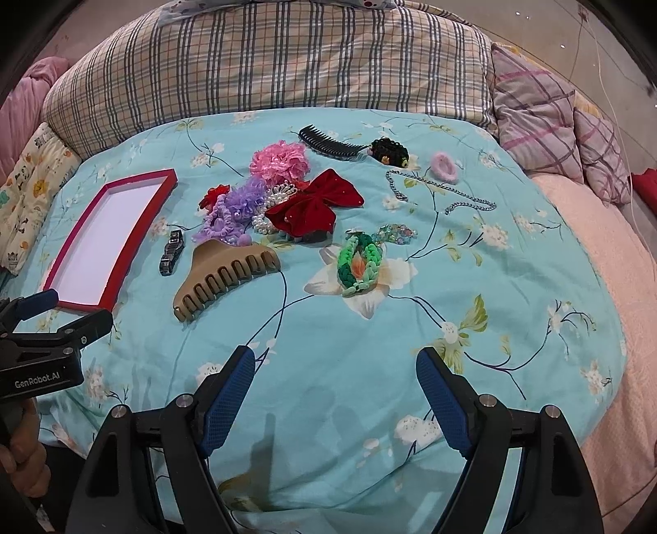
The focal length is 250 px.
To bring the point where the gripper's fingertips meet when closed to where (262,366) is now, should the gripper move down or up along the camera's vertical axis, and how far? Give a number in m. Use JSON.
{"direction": "down", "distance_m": 0.027}

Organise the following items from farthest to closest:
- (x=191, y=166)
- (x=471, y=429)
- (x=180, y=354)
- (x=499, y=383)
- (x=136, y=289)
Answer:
(x=191, y=166), (x=136, y=289), (x=180, y=354), (x=499, y=383), (x=471, y=429)

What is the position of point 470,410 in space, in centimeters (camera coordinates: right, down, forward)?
(4.7, 4.3, 6.8)

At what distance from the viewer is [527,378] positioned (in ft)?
0.511

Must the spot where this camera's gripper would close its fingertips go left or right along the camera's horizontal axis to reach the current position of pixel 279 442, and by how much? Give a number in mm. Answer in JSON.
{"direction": "left", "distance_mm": 37}

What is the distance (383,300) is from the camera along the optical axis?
0.206 meters

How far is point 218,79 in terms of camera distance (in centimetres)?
37.4

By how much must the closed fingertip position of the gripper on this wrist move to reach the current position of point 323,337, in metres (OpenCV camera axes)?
(-0.008, 0.005, 0.059)

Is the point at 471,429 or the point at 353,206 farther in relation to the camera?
the point at 353,206

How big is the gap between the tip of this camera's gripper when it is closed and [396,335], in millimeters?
74

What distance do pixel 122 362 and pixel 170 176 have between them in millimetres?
302

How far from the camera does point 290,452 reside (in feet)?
0.466

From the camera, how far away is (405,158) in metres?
0.341

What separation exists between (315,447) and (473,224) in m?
0.292

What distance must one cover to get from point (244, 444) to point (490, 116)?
78.5cm

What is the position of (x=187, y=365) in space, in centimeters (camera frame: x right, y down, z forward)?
(-13.1, 7.6, 19.3)

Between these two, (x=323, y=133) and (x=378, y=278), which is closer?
(x=378, y=278)

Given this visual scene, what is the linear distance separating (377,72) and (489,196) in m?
0.390

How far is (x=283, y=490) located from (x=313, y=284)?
0.170 m

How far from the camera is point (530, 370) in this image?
159 mm

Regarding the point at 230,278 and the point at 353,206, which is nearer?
the point at 230,278

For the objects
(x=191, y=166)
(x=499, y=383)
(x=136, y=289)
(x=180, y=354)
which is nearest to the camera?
(x=499, y=383)

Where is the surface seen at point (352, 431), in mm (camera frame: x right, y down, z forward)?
(13, 101, 149)

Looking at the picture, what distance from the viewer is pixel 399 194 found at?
307mm

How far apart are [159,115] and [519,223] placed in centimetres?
75.8

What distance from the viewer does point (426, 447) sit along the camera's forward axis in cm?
14.0

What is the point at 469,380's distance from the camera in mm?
163
